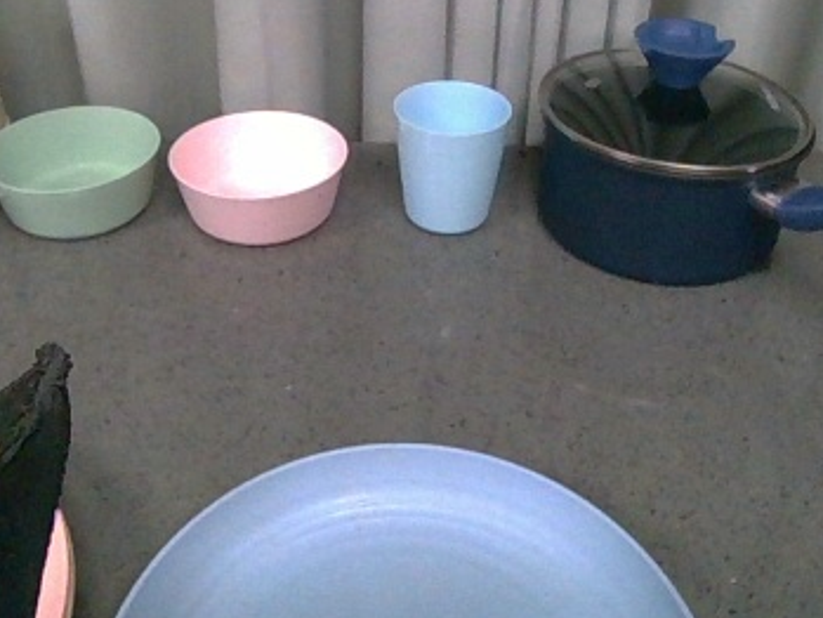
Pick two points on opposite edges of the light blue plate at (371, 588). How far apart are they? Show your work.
Real size ≈ 20.7 cm
Opposite edges: (133, 590), (673, 590)
Size in the image = 673 − 133 = 540 px
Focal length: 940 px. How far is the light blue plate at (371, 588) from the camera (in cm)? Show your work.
Distance = focal length × real size / size in the image = 940 × 20.7 / 540 = 36.0 cm
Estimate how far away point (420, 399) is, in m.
0.487
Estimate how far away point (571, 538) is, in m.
0.396
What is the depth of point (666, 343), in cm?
52.8
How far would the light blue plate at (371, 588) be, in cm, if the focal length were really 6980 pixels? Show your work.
Distance = focal length × real size / size in the image = 6980 × 20.7 / 540 = 267.6 cm
